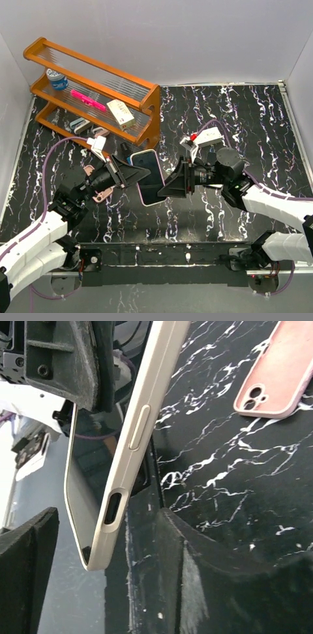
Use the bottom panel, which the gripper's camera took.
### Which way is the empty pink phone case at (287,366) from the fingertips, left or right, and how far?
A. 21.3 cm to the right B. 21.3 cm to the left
A

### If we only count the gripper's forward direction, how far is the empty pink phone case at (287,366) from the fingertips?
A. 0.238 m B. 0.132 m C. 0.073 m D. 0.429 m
A

